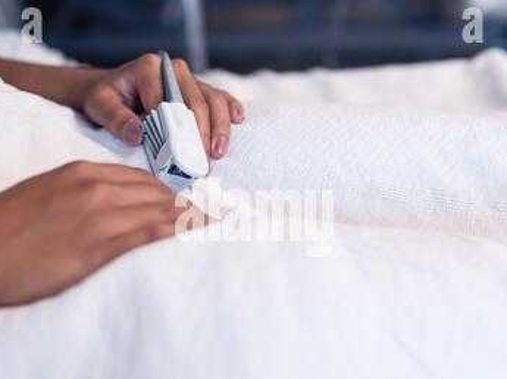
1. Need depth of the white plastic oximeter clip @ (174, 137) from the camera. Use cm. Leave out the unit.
66.3
